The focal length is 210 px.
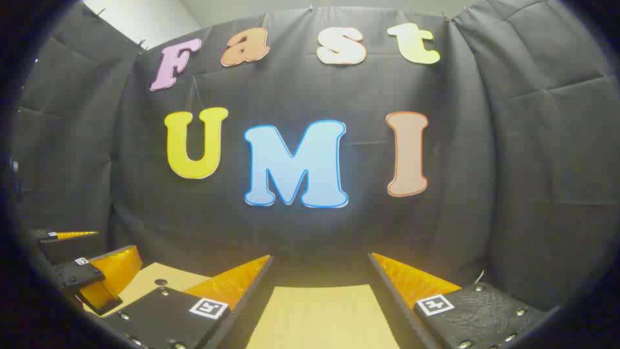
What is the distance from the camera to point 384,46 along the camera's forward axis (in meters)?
0.611

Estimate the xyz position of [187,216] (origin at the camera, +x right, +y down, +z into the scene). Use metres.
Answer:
(-0.453, 0.182, 0.664)

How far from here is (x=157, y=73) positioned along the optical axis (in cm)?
64.6

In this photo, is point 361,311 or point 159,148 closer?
point 361,311

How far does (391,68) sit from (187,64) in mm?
820

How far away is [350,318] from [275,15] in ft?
4.160

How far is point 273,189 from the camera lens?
644 mm

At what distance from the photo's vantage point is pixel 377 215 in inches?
25.10

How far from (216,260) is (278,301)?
290 millimetres

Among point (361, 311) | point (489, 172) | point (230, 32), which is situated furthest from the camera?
point (230, 32)

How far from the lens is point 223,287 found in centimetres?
9.1

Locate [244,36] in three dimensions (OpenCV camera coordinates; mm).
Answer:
(-278, -629, 642)

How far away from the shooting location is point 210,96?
64.5 cm

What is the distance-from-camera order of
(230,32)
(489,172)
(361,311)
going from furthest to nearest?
(230,32) → (489,172) → (361,311)

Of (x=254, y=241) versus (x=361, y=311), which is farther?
(x=254, y=241)

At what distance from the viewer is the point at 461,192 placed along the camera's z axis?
58.0 cm

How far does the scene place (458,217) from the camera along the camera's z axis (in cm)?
58.6

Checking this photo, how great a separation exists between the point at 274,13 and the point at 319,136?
685 millimetres

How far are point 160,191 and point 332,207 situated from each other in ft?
2.145

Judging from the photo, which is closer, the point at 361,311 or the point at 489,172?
the point at 361,311

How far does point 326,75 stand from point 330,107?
0.134 meters

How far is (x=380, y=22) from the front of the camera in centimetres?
61.1

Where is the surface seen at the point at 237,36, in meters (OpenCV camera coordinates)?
(-0.310, -0.631, 0.642)
